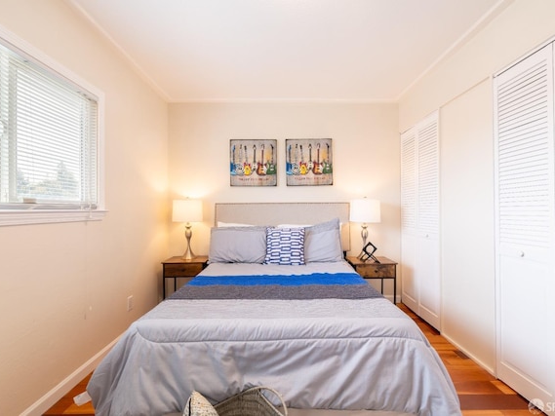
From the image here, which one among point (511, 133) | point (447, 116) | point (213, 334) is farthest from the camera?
point (447, 116)

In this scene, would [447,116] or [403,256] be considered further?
[403,256]

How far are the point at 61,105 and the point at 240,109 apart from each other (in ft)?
6.48

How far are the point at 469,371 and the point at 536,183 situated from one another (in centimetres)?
146

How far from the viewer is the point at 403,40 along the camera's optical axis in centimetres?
228

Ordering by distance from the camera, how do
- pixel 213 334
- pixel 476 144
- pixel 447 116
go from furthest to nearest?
pixel 447 116 > pixel 476 144 > pixel 213 334

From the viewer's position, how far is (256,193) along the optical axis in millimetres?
3564

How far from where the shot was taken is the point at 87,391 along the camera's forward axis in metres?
1.46

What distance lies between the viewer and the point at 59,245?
1.85 meters

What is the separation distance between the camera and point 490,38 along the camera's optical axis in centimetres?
205

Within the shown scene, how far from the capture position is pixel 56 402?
1.80m

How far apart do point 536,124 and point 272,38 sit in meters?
1.92

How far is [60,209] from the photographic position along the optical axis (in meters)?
1.88

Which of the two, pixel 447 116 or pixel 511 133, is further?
pixel 447 116

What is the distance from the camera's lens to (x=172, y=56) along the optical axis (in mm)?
2547

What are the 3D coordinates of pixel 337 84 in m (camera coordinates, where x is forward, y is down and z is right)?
(3.05, -1.36, 0.67)

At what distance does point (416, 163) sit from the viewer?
3.15 meters

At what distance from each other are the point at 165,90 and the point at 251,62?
4.03 ft

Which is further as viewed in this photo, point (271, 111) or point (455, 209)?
point (271, 111)

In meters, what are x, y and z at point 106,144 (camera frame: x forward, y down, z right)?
(2.33, -0.52, -1.41)

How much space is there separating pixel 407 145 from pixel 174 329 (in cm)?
317

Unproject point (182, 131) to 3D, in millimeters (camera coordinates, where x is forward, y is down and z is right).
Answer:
(3569, -983, -1204)

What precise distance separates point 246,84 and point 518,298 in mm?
3026
